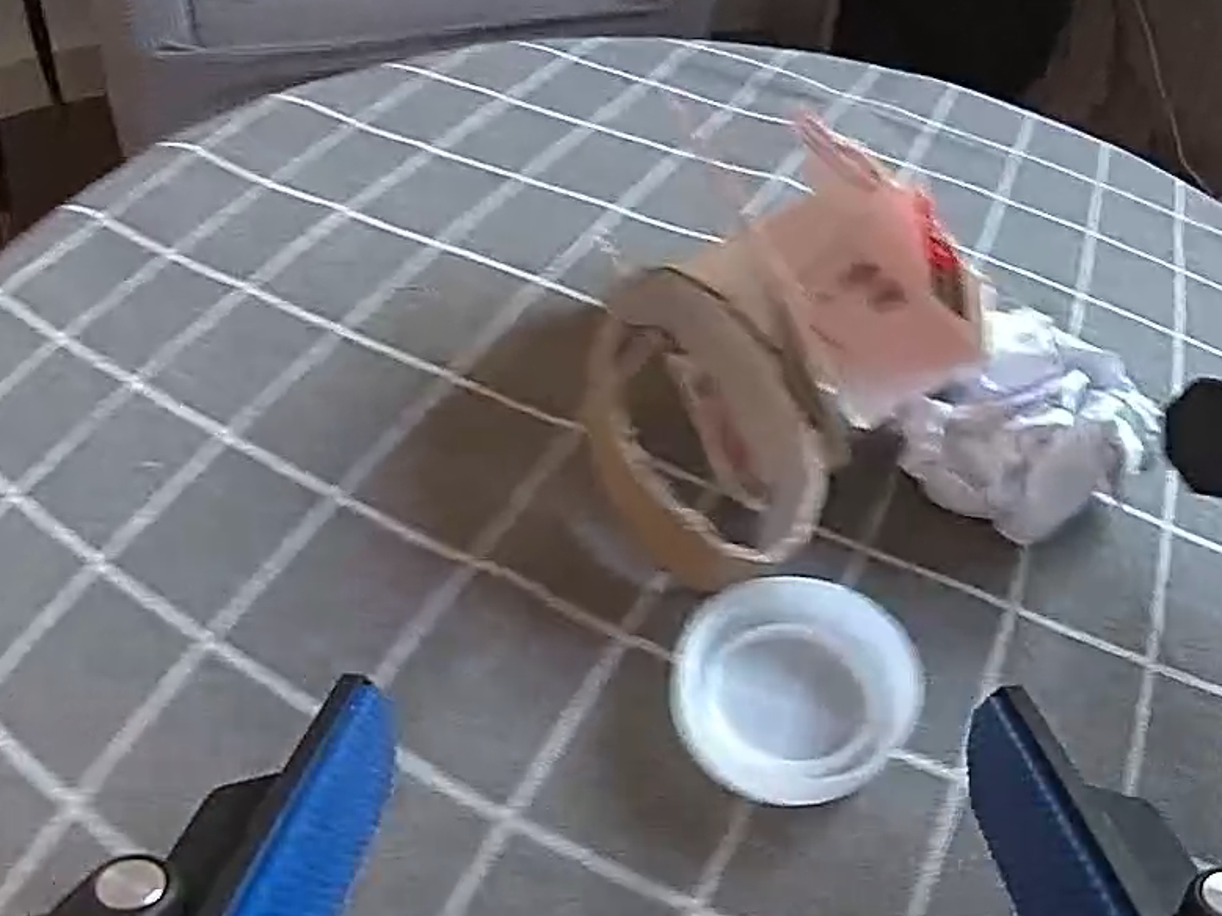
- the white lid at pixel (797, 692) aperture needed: 0.043 m
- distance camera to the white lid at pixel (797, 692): 0.159 m
